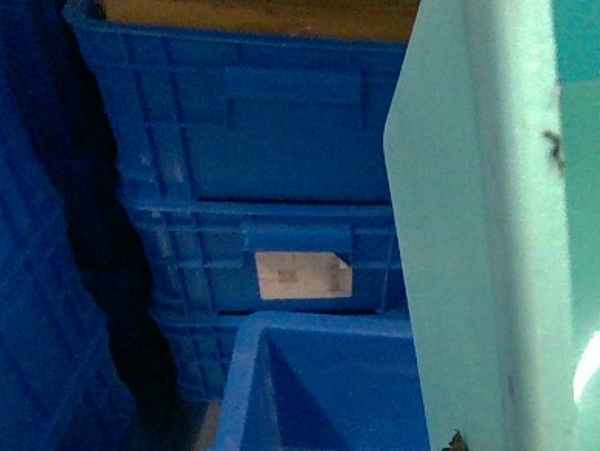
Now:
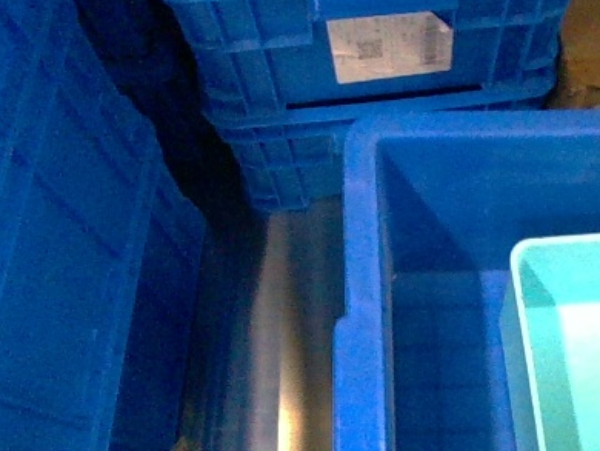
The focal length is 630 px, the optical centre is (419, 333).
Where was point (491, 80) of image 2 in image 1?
[383, 307]
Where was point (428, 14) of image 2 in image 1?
[332, 255]
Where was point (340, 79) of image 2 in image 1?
[263, 295]
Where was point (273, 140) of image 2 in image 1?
[203, 338]
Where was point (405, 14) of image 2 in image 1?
[314, 253]
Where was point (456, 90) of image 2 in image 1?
[355, 312]
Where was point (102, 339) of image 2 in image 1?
out of view
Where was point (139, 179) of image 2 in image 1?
[83, 356]
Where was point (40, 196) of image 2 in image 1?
out of view
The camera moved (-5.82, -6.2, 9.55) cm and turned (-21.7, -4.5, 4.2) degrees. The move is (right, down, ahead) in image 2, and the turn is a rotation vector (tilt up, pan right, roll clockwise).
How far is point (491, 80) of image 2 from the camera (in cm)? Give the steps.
In image 1: (383, 307)
Lens distortion: small
Without the rotation = (383, 307) rotated by (21.7, 4.5, -4.2) degrees = (421, 53)
Disparity in x = 421 - 491 = -70 px
Pixels from centre = 421 - 419 = 2 px
Depth = (focal length × move right - pixels from centre × move ahead) / disparity = (630 × (-5.82) - 2 × 9.55) / (-70) = (-3666.6 - 19.1) / (-70) = -3685.7 / (-70) = 52.7 cm
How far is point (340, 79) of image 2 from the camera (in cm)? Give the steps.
In image 1: (263, 295)
Lens distortion: small
Without the rotation = (263, 295) rotated by (21.7, 4.5, -4.2) degrees = (291, 52)
Disparity in x = 291 - 340 = -49 px
Pixels from centre = 291 - 419 = -128 px
Depth = (focal length × move right - pixels from centre × move ahead) / disparity = (630 × (-5.82) - (-128) × 9.55) / (-49) = (-3666.6 - (-1222.4)) / (-49) = -2444.2 / (-49) = 49.9 cm
